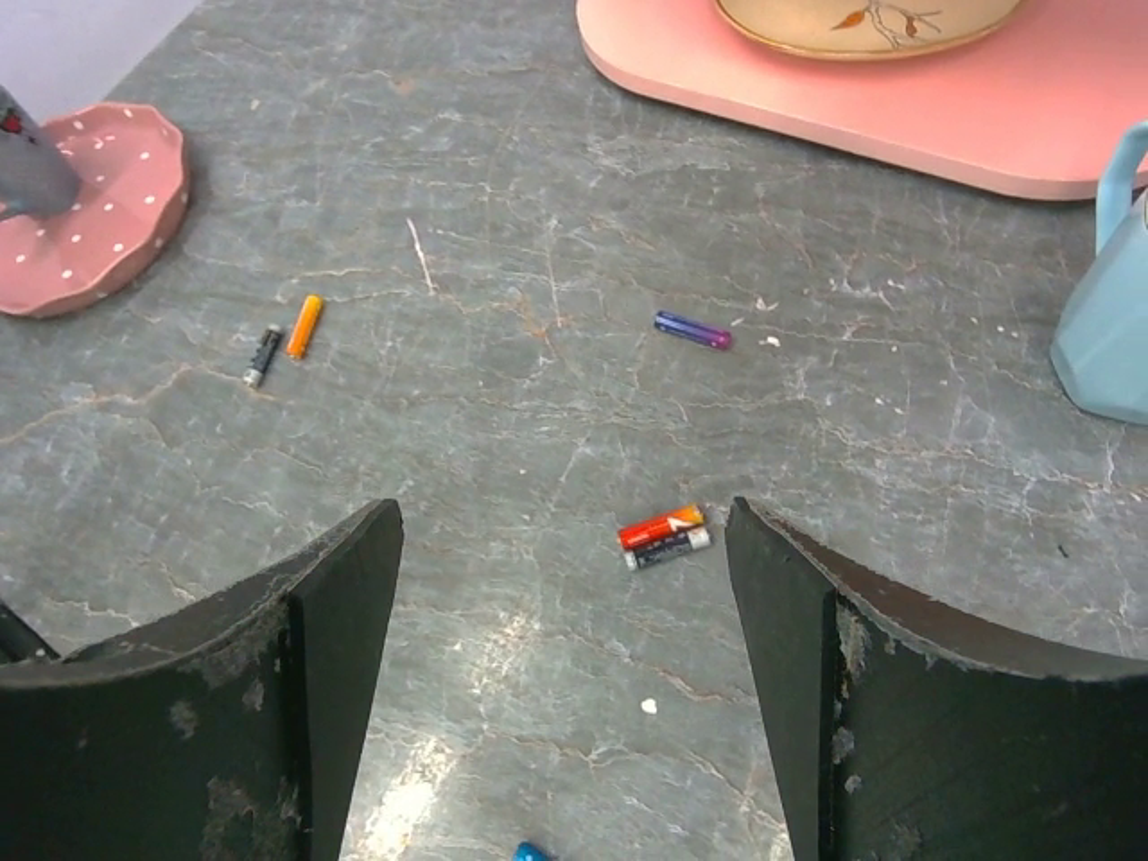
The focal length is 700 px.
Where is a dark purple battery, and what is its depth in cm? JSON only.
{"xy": [693, 330], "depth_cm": 39.2}
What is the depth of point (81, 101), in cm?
60.4
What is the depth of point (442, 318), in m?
0.435
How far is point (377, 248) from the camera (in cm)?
46.8
